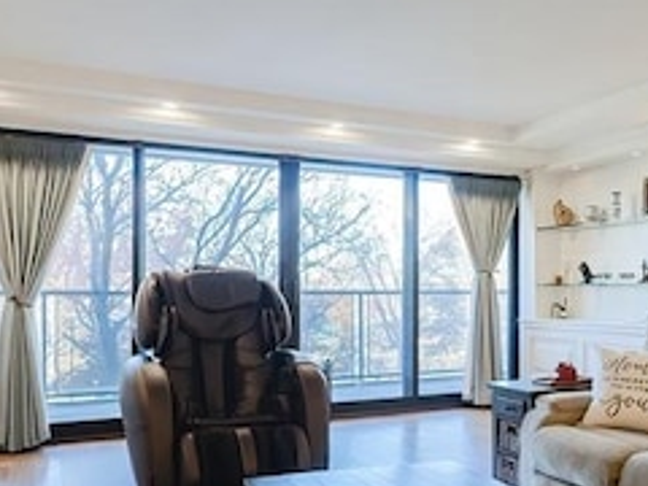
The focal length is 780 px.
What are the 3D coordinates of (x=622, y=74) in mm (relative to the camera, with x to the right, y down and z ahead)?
(1866, -1052, 4675)

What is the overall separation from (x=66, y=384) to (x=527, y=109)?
12.8ft

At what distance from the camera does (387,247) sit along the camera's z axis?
22.1 ft

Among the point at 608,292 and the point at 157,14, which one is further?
the point at 608,292

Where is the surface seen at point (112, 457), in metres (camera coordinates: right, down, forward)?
(-1.27, 1.36, 5.09)

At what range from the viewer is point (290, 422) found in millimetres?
3429

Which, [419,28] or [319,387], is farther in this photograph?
[419,28]

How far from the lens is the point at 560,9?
367 cm

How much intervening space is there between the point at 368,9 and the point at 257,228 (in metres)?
2.74

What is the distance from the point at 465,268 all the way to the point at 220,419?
3792 millimetres

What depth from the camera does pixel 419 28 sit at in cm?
406

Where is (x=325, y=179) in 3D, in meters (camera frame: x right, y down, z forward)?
(0.06, -0.50, 6.53)

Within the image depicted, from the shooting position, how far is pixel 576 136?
601cm

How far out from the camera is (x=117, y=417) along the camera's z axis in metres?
5.83

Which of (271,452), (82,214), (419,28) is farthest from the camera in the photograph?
(82,214)

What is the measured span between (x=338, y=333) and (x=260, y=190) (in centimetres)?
135

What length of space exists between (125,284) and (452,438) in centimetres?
258

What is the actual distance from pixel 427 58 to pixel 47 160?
2.70 meters

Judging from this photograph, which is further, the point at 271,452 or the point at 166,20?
the point at 166,20

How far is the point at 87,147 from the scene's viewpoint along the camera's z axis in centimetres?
583

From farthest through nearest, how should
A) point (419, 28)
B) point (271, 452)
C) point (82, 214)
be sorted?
point (82, 214), point (419, 28), point (271, 452)

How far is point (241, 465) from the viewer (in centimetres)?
322

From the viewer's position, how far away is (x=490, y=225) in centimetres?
678
